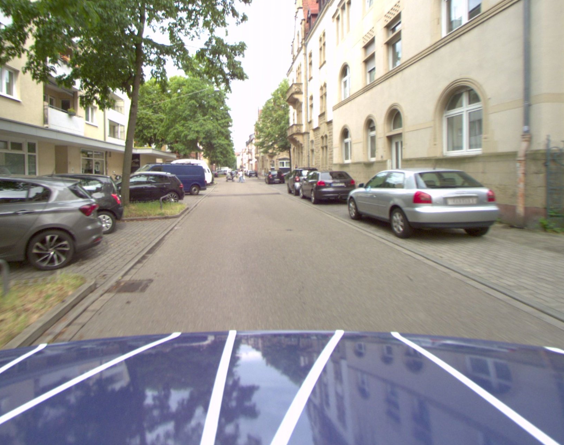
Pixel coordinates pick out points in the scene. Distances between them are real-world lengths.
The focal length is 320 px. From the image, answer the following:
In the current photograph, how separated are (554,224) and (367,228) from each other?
11.7ft

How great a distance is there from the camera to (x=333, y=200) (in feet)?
42.9

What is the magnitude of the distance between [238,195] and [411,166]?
10874mm

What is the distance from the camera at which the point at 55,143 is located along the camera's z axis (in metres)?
14.0

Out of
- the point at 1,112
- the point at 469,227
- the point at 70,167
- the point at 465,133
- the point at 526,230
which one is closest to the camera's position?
the point at 469,227

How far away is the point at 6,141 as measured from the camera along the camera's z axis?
1147 cm

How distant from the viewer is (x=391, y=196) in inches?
286

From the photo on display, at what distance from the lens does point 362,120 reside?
53.2 feet

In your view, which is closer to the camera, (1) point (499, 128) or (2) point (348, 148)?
(1) point (499, 128)

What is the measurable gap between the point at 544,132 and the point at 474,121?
9.59 feet

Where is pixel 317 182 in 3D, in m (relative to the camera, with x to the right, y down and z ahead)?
(1.38, -1.68, 13.33)

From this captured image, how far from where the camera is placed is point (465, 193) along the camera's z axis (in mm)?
6339

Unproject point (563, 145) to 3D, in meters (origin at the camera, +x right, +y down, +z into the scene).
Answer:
(5.79, -1.70, 7.47)

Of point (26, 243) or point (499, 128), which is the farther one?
point (499, 128)

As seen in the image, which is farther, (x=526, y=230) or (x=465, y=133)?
(x=465, y=133)

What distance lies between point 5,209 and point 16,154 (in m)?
10.0

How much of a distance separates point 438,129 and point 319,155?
1404 centimetres

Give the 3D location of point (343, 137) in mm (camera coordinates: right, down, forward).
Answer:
(3608, -5176, 19445)

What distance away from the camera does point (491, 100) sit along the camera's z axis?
8.52 m

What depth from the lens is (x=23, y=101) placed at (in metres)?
12.2

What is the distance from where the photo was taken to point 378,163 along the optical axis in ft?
48.3

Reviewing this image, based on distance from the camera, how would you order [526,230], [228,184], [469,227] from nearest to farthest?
[469,227]
[526,230]
[228,184]

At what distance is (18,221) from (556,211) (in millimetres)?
10065
